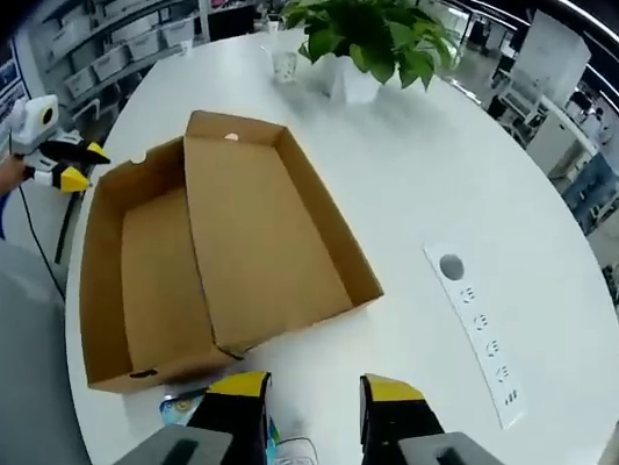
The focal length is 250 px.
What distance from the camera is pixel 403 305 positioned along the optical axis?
26.8 cm

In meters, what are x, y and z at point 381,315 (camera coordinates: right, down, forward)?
(0.083, 0.094, 0.261)

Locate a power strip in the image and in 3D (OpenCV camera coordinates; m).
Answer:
[480,334], at (0.225, 0.127, 0.245)

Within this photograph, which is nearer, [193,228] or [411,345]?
[193,228]

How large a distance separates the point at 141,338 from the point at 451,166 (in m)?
0.58

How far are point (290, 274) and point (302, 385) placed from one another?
117 mm

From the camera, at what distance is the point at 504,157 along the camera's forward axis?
0.48m

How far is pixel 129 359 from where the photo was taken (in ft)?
0.68

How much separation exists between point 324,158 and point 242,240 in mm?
230

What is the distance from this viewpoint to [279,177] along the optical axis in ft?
1.12

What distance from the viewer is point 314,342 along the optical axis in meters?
0.24

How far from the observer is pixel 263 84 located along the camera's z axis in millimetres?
580

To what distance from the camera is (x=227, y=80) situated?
2.001 ft

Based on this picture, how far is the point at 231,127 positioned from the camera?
33.2 cm

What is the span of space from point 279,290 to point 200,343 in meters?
0.12

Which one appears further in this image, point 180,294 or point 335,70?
point 335,70

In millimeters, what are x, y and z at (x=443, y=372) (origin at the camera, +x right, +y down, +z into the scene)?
(157, 160, 222)

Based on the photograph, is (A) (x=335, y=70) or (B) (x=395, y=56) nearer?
(B) (x=395, y=56)

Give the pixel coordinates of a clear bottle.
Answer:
(295, 464)
